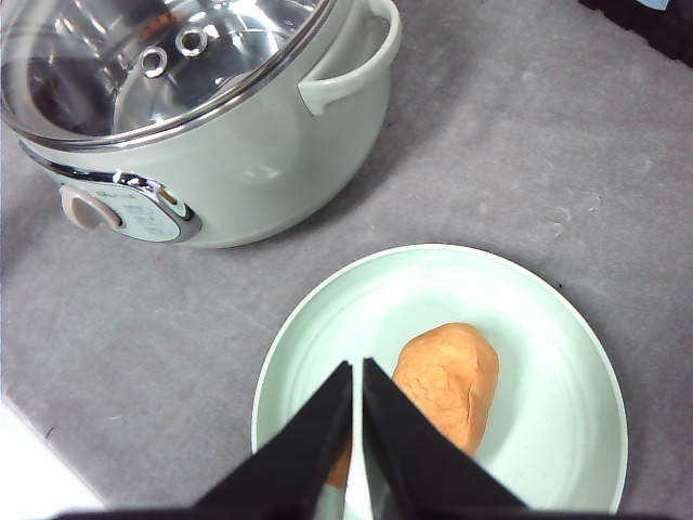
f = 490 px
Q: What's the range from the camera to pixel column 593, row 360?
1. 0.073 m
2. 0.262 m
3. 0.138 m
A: 2
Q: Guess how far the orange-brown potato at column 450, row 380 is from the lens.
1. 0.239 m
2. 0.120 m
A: 1
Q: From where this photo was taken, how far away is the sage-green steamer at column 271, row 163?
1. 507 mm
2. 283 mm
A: 2
